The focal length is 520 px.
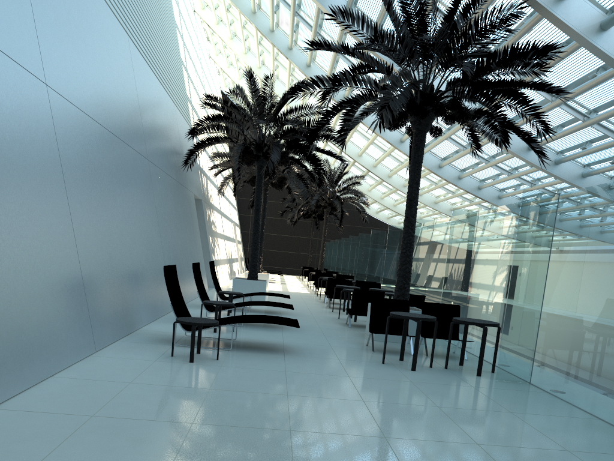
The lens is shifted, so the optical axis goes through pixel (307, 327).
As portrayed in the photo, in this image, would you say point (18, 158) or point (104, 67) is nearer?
point (18, 158)

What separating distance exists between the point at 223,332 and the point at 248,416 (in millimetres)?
4751

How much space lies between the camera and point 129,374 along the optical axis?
577cm

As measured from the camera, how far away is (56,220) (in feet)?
19.8

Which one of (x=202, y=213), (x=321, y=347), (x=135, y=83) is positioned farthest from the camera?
(x=202, y=213)

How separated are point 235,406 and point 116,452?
1490mm

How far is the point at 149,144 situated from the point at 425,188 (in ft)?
62.3

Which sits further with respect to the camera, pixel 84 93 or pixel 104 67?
pixel 104 67

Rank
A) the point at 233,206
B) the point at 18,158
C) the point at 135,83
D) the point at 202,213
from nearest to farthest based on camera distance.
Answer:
the point at 18,158
the point at 135,83
the point at 202,213
the point at 233,206

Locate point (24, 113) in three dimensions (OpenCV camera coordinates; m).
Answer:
(-3.01, -2.28, 5.56)

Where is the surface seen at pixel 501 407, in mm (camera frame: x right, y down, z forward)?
(2206, 899, 5926)

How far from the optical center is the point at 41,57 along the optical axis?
623 cm

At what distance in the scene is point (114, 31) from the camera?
385 inches

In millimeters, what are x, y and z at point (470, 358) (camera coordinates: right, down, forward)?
(2846, 535, 9106)

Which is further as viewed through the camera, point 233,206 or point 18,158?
point 233,206

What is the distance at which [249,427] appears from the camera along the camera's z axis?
4.43 meters

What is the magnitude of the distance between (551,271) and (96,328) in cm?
614

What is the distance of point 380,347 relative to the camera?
30.6ft

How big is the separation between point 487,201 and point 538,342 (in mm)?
16393

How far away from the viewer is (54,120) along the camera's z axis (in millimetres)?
6374

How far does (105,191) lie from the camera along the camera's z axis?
26.3 ft

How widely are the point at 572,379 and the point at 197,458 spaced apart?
4.87 metres

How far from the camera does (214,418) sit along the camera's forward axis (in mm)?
4562
